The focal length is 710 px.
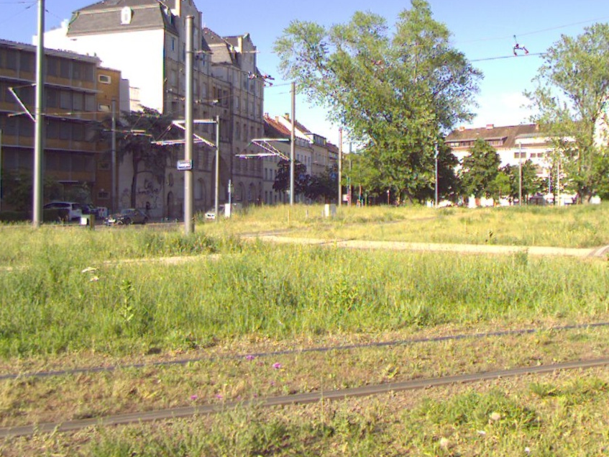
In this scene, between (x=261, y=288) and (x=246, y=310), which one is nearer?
(x=246, y=310)

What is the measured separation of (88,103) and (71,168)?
694 cm

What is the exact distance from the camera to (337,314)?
816 centimetres

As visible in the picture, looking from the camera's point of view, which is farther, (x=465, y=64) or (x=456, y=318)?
(x=465, y=64)

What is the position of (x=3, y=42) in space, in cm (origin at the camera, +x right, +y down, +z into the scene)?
(-2898, -1710, 6571)

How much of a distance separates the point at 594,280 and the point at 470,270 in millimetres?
2092

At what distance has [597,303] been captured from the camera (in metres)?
9.98

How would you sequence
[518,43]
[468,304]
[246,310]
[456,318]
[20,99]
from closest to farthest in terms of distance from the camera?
1. [246,310]
2. [456,318]
3. [468,304]
4. [518,43]
5. [20,99]

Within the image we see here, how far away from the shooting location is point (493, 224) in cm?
3110

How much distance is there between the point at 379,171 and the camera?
72568 mm

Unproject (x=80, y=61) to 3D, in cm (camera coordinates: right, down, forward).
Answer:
(-2371, -1693, 7282)

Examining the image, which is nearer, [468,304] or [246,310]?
[246,310]

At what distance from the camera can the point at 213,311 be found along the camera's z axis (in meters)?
8.18

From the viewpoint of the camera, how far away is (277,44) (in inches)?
2792

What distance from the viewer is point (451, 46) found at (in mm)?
75180

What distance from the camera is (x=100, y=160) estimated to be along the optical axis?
7792 centimetres

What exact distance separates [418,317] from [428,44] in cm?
6575

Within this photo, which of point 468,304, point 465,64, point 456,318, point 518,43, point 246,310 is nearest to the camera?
point 246,310

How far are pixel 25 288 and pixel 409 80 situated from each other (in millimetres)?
65578

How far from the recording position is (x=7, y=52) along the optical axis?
67189mm

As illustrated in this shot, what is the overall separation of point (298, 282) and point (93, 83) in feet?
233

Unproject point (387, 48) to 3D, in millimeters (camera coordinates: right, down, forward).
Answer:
(7671, -15967, 65055)

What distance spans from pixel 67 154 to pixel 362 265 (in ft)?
215
